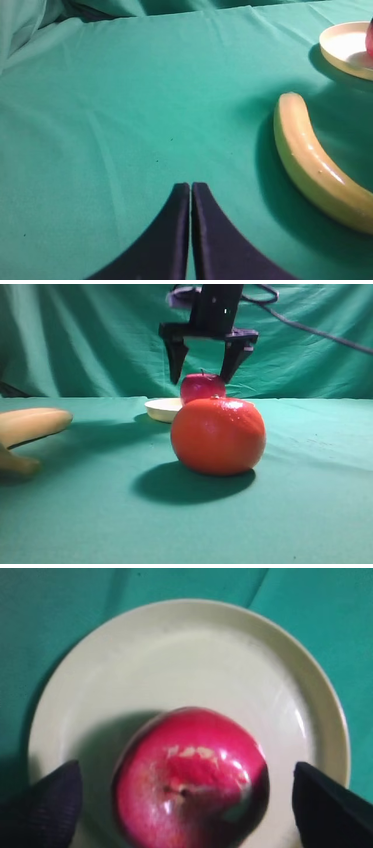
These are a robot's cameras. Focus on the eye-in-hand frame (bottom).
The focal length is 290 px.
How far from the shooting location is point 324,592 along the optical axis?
0.193 m

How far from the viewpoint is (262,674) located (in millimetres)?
187

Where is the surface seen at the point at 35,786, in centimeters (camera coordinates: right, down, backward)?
(-4.8, 2.7, -9.4)

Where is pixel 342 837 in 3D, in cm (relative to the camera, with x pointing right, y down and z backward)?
(4.7, 4.0, -8.6)

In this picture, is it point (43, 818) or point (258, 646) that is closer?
point (43, 818)

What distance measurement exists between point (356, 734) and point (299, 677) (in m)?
0.054

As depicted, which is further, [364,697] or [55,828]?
[364,697]

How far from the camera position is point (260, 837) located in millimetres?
181

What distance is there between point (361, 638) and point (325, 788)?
0.456ft

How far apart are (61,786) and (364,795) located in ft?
0.601

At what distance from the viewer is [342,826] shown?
86 millimetres

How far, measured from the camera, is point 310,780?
104mm

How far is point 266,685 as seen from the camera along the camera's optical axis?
0.187 m

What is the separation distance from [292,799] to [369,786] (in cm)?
10.3

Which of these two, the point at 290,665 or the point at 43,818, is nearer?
the point at 43,818

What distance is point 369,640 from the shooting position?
192 millimetres

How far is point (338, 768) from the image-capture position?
0.180 m

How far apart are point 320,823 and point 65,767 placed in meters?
0.092

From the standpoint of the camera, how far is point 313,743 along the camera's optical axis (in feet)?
0.607

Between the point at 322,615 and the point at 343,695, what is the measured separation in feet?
0.179

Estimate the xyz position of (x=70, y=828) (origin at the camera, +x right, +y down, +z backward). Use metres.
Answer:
(-0.043, 0.047, -0.109)
